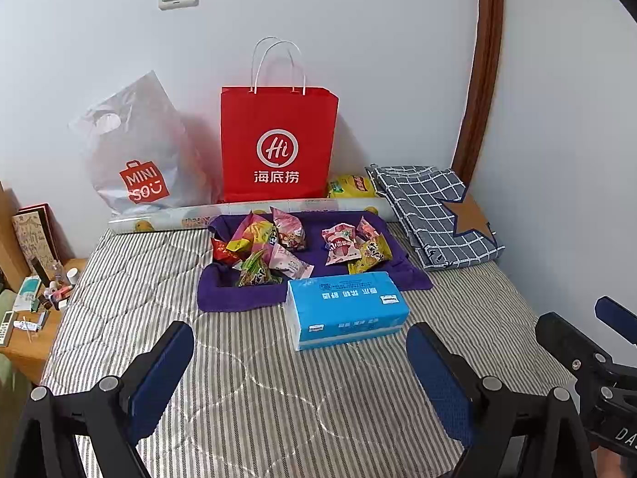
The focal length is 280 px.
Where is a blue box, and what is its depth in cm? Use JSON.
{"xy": [326, 310], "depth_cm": 34.8}
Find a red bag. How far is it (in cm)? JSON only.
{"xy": [275, 130], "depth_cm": 52.5}
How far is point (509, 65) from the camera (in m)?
0.486
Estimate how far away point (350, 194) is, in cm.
66.0
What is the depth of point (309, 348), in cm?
36.1
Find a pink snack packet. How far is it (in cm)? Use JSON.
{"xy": [283, 260], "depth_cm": 45.9}
